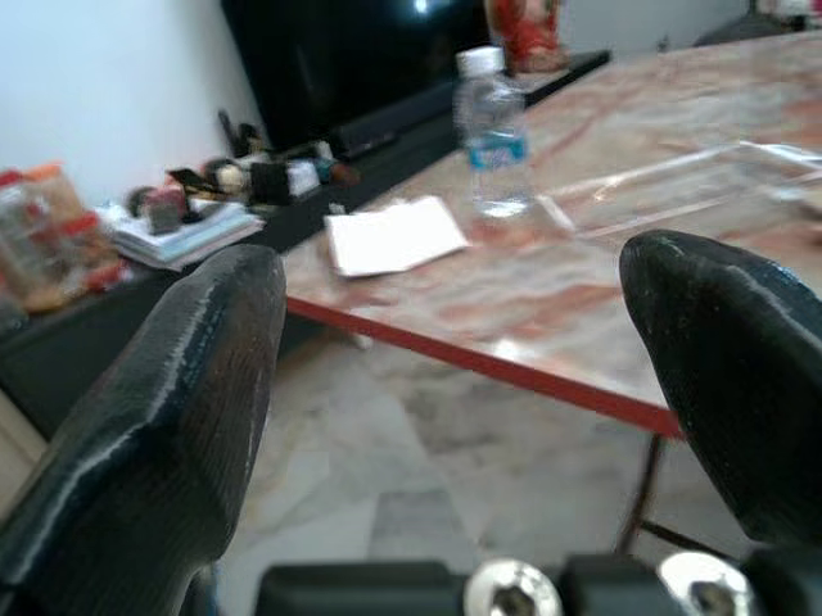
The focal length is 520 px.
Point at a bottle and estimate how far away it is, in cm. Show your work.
Pixel: (489, 103)
Endpoints: (485, 46), (498, 216)
Span in pixels = √((498 − 485)² + (216 − 46)²) = 170 px
True span ≈ 14.7 cm
Depth = focal length × true span / span in pixels = 520 × 14.7 / 170 = 45.0 cm
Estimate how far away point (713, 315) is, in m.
0.071
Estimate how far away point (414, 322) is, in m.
0.372
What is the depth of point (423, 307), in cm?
38.8
